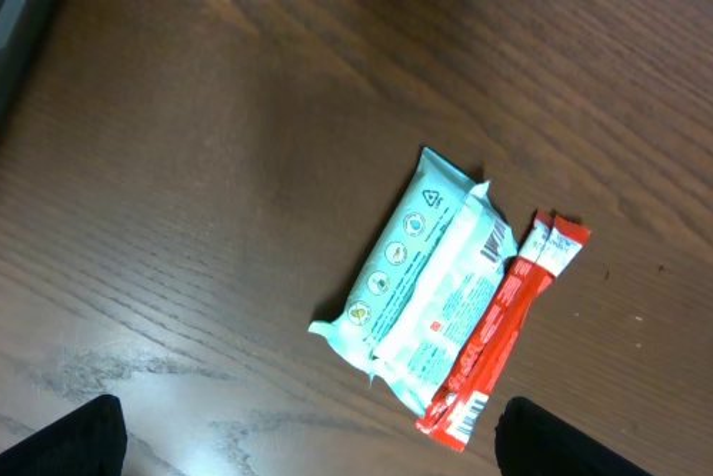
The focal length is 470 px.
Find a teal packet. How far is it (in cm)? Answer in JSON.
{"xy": [433, 270], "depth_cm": 25.3}
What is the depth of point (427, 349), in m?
0.257
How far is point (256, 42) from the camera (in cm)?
25.3
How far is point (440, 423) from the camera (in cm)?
27.7
